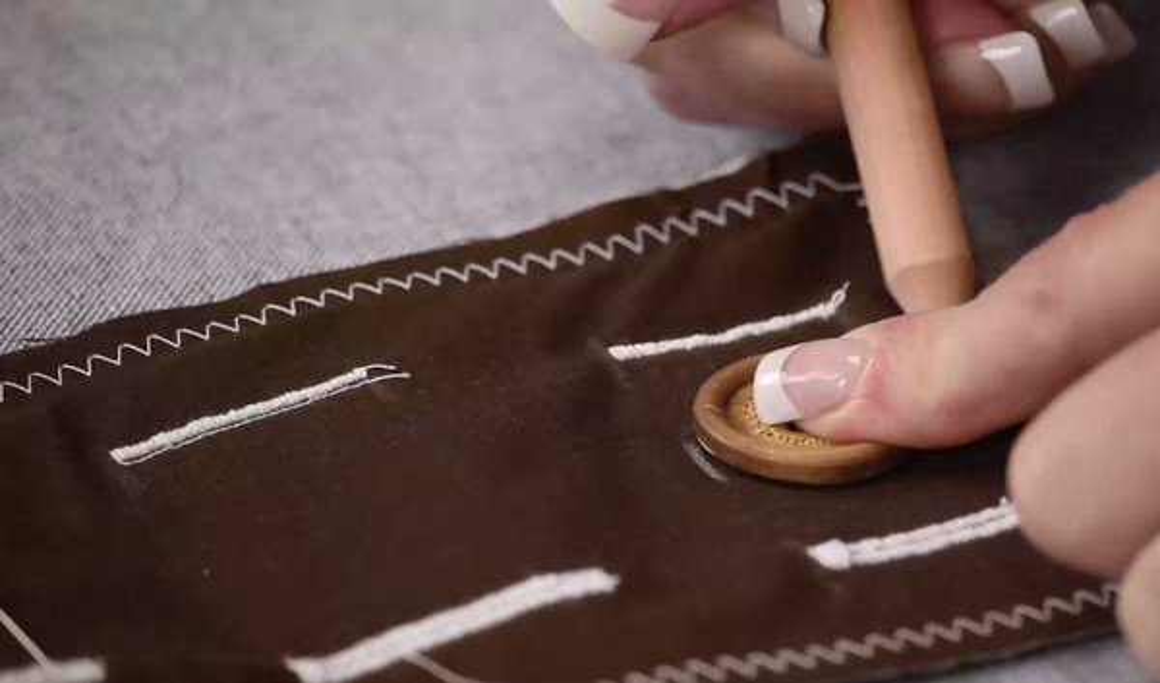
Q: Along whichever side is longest, how long is the stitched white line @ (252, 413)? Reply in plain English.
A: Around 3.1 cm long.
Q: What is the distance between the camera and the wooden button? Reply in plain English.
A: About 17.9 cm from the camera.
Q: How far does the stitched white line @ (252, 413) lie from the point of view of this shot? Reply in plain English.
A: Roughly 18.7 cm.
Q: Calculate the distance from the stitched white line @ (252, 413) to the wooden button @ (778, 442). Reply in plain English.
A: roughly 5.4 cm
